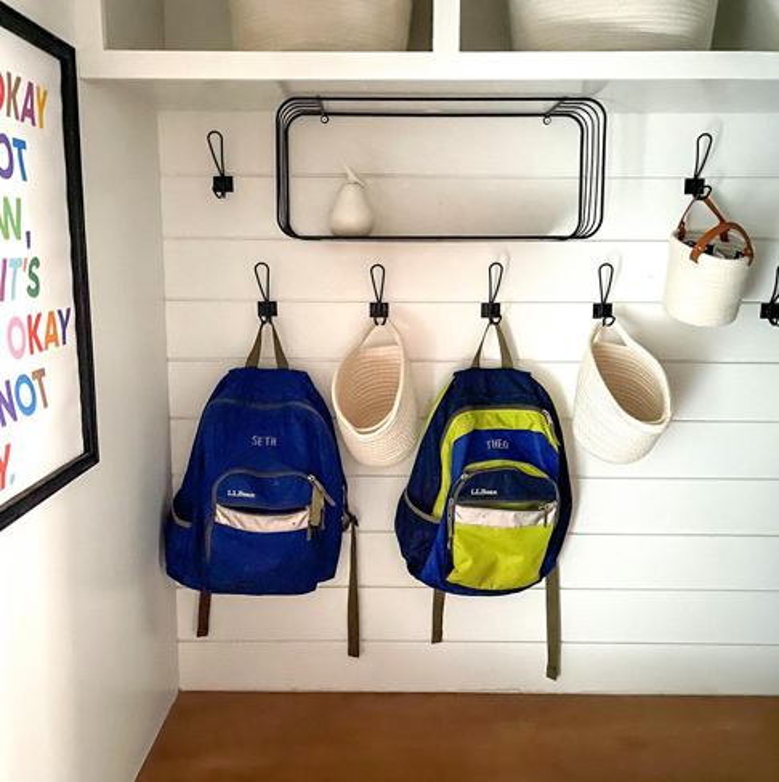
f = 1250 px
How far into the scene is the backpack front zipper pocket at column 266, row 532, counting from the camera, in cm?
About 220.6 cm
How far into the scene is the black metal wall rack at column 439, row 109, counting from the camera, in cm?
About 223.2 cm
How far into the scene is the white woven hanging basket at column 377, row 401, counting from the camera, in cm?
About 232.0 cm
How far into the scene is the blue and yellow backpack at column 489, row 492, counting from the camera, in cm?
About 222.1 cm
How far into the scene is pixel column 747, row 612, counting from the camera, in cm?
About 239.6 cm
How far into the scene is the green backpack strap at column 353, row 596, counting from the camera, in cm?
About 237.3 cm
